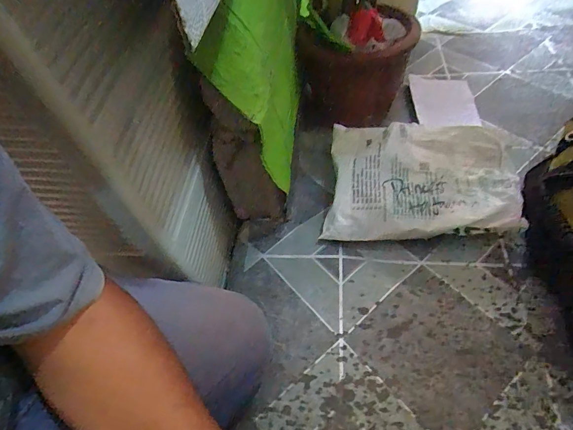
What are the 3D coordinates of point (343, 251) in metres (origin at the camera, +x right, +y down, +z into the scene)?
(0.098, 0.063, 0.603)

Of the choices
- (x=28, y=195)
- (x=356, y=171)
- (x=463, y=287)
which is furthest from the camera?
(x=356, y=171)

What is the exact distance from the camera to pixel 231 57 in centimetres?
43.2

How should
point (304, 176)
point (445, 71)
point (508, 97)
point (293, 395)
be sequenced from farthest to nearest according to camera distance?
point (445, 71) → point (508, 97) → point (304, 176) → point (293, 395)

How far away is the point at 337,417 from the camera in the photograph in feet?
1.532

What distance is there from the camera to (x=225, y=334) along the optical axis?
410 millimetres

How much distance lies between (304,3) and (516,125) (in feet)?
1.828

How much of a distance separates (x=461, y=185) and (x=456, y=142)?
0.283ft

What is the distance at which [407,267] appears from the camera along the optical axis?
1.926 feet

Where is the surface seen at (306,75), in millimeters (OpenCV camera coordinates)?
(48, -337, 852)

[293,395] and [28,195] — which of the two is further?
[293,395]

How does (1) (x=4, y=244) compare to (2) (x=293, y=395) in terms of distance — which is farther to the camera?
(2) (x=293, y=395)

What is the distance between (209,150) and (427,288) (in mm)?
404

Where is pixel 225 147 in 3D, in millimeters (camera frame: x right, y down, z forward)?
(-93, -104, 540)

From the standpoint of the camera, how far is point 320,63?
0.790m

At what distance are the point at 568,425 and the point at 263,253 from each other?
47.6 centimetres

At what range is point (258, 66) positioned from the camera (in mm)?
435

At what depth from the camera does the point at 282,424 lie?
18.46 inches

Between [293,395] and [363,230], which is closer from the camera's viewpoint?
[293,395]

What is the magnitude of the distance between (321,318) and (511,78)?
816 mm

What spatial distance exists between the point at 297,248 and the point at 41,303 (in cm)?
42.0

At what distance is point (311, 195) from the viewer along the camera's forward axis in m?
0.706

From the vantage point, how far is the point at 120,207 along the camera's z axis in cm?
37.0
